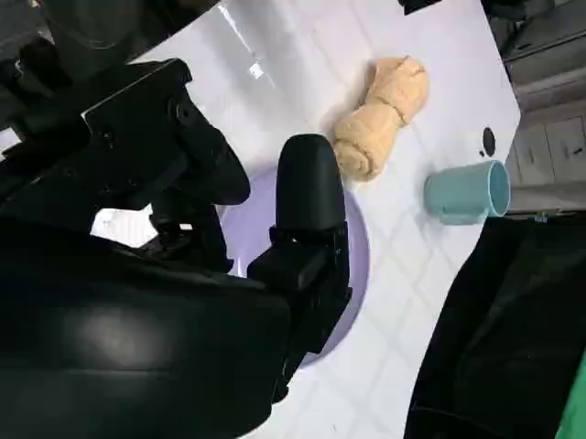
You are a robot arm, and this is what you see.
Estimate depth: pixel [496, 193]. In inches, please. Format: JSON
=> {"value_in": 21.9}
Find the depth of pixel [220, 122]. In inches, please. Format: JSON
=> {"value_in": 13.4}
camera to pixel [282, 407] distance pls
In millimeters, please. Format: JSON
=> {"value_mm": 374}
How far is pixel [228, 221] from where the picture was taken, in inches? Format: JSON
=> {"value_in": 13.0}
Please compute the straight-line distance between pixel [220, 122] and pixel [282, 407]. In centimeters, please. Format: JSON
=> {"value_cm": 29.8}
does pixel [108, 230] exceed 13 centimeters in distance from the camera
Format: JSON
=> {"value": true}
